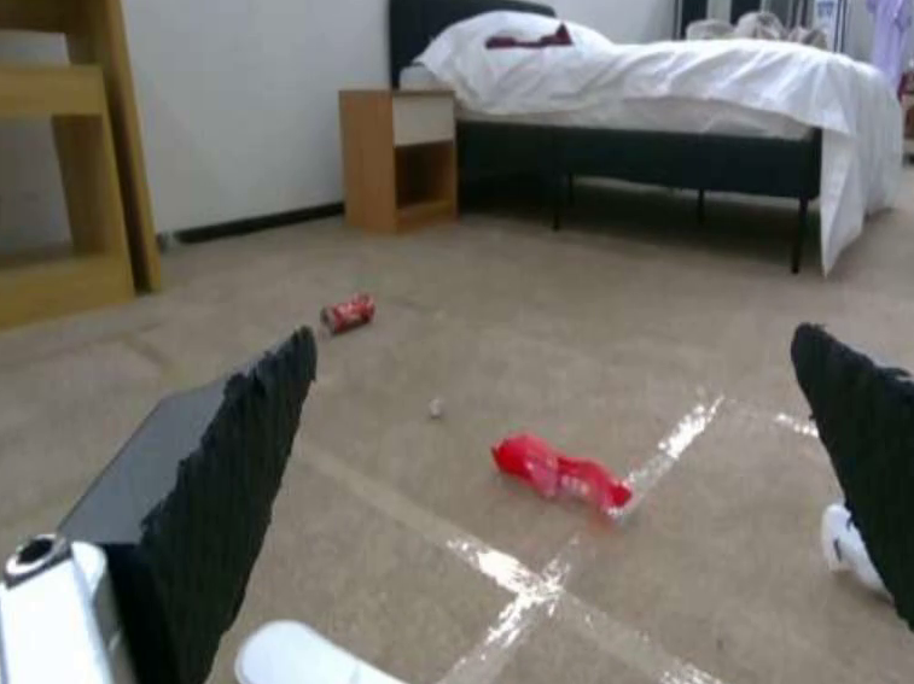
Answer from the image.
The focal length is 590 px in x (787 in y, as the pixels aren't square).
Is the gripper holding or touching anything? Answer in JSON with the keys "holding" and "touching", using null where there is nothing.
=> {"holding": null, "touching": null}
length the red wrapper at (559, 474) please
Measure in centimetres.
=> 22.1 cm
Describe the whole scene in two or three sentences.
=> The view looks across a brownish floor with worn whitish lines, where a red can, a crumpled red wrapper and a tiny pale object are lying. In the background there is a dark-framed bed with rumpled white bedding, a small wooden nightstand beside it, and a piece of wooden furniture on the left. Two dark, ridged gripper jaws come in from the sides of the picture.
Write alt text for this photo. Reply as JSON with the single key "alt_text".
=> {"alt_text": "A bedroom floor with a crumpled red wrapper and a red can lying on it, seen between two dark gripper jaws, with a bed and nightstand behind."}
